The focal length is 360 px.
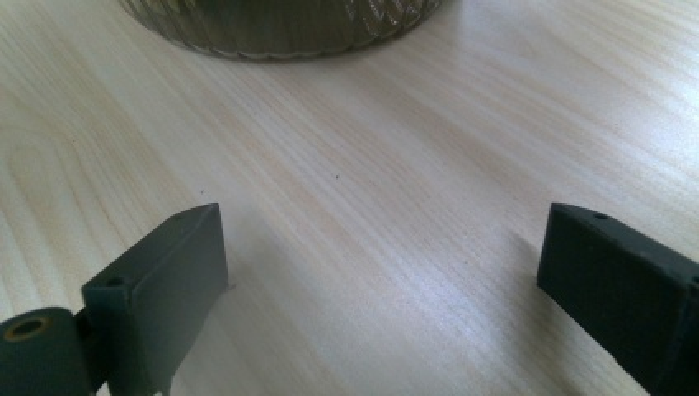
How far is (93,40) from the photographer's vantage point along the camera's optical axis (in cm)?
14.8

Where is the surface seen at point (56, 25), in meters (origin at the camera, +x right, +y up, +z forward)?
(-0.125, 0.073, 0.153)

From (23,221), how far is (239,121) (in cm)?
7.3

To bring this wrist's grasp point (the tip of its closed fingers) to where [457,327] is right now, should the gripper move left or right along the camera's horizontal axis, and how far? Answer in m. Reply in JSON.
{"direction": "right", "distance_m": 0.020}

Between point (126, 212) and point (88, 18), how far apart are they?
10.3 centimetres

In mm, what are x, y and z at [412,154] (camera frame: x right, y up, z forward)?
(21, 14, 119)

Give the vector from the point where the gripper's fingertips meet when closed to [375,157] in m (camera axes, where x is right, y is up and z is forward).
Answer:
(0.000, 0.020, 0.006)

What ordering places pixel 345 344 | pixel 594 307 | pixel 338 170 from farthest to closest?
pixel 338 170, pixel 345 344, pixel 594 307

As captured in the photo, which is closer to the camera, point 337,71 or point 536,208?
point 536,208

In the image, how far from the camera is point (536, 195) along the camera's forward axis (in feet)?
0.36

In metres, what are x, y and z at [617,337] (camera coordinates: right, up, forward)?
(0.050, -0.026, 0.066)

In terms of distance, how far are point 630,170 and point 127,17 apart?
20.3 cm

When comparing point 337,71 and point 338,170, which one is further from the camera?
point 337,71

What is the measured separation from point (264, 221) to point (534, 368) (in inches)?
3.25

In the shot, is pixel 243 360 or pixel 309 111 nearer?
pixel 243 360

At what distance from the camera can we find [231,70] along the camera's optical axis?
0.454 ft

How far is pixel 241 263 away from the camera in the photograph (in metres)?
0.10

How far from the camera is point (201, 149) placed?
121mm

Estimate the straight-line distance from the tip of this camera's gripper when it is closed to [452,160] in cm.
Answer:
3.2

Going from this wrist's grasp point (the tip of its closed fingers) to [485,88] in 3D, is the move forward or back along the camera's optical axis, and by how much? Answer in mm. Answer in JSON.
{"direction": "forward", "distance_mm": 19}

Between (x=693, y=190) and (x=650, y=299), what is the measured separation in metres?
0.08

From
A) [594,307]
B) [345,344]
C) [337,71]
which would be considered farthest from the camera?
[337,71]

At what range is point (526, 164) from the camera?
0.12 m

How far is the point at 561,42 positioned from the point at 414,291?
0.12 m

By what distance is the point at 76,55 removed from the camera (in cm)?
14.4

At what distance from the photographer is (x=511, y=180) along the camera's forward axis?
4.48 inches

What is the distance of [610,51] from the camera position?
14.1 centimetres
